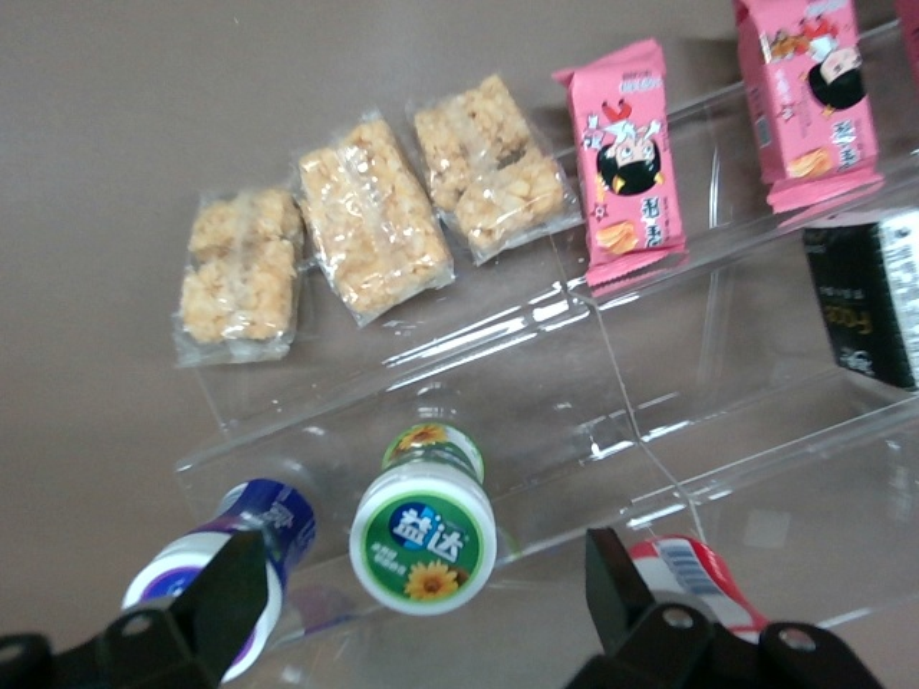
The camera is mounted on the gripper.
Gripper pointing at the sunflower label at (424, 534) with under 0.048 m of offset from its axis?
Yes

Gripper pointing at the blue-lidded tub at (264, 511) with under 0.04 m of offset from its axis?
No

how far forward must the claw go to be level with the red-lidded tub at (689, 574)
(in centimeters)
About 3.8 cm along the axis.

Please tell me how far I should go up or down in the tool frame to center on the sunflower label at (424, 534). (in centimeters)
The gripper should go 2.3 cm down.

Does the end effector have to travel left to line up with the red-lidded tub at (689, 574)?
No

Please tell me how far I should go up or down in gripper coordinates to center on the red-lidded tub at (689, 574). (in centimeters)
The gripper should go 3.4 cm down.

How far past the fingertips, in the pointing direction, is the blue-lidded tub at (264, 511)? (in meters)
0.096 m forward.

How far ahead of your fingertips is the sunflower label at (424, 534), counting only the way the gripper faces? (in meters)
Roughly 0.046 m ahead of the tips.

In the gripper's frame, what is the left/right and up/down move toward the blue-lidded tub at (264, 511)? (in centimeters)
You'd move 8.4 cm left and 3.7 cm down.

